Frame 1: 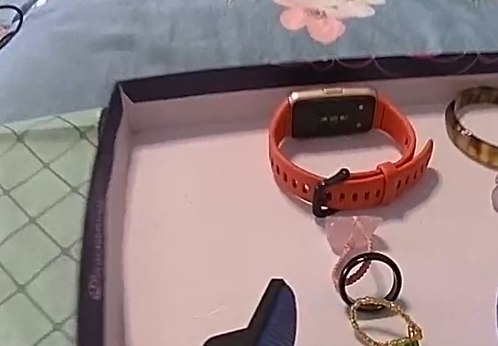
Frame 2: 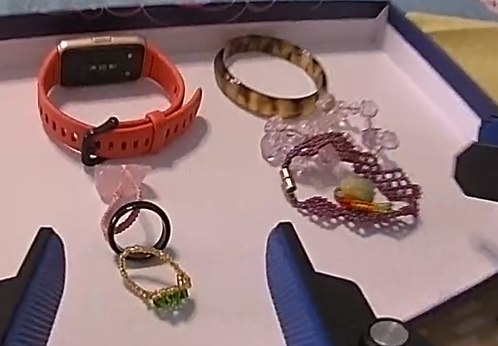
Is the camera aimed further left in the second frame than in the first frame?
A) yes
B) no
B
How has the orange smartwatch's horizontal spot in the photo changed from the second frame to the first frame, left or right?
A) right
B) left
A
